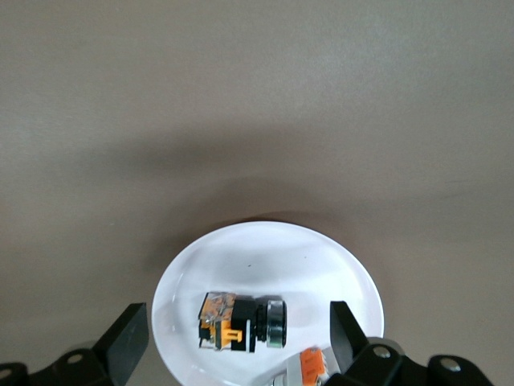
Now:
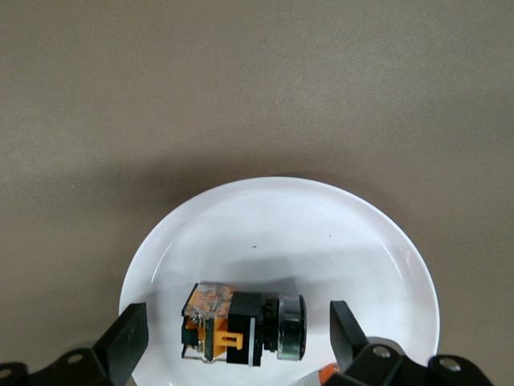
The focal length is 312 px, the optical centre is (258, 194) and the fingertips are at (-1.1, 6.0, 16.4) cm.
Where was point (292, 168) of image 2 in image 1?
[280, 205]
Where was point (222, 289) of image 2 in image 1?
[226, 297]
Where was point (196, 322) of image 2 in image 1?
[208, 323]
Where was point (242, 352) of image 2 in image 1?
[242, 343]
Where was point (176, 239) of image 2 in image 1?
[192, 260]
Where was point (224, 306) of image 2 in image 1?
[228, 311]
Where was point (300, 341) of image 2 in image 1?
[282, 334]
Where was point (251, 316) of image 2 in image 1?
[247, 318]
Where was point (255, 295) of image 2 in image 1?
[251, 302]
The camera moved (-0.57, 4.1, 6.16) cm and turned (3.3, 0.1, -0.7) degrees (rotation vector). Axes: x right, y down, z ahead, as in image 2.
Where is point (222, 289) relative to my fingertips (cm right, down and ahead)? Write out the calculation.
Same point in image 1: (226, 297)
Lens distortion: small
Without the rotation = (226, 297) rotated by (-3.3, -0.1, 0.7) degrees = (223, 317)
Disparity in y = 317 - 289 = 28 px
Pixels from centre = 317 - 194 = 123 px
Depth = (focal length · move down - pixels from centre · move ahead) / disparity = (312 · 4.1 - 123 · 6.16) / 28 = (1279.2 - 757.68) / 28 = 521.52 / 28 = 18.6 cm
Right of the camera = (x - centre x) · depth / focal length = (222 - 258) · 18.6 / 312 = -2.1 cm
Down from the camera = (y - centre y) · depth / focal length = (289 - 194) · 18.6 / 312 = 5.7 cm
From the fingertips = (right, down, depth) - fingertips = (-2.1, 5.7, 18.6) - (-1.1, 6.0, 16.4) = (-1.0, -0.3, 2.2) cm
If I closed now, would that point be between the fingertips? no
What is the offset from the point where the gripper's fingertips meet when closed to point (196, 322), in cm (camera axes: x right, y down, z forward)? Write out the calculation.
Same point in image 1: (208, 323)
Lens distortion: small
Without the rotation = (208, 323) rotated by (-3.3, -0.1, 0.7) degrees = (204, 344)
Disparity in y = 344 - 322 = 22 px
Pixels from centre = 344 - 194 = 150 px
Depth = (focal length · move down - pixels from centre · move ahead) / disparity = (312 · 4.1 - 150 · 6.16) / 22 = (1279.2 - 924) / 22 = 355.2 / 22 = 16.1 cm
Right of the camera = (x - centre x) · depth / focal length = (196 - 258) · 16.1 / 312 = -3.2 cm
Down from the camera = (y - centre y) · depth / focal length = (322 - 194) · 16.1 / 312 = 6.6 cm
From the fingertips = (right, down, depth) - fingertips = (-3.2, 6.6, 16.1) - (-1.1, 6.0, 16.4) = (-2.1, 0.6, -0.3) cm
If I closed now, would that point be between the fingertips? maybe
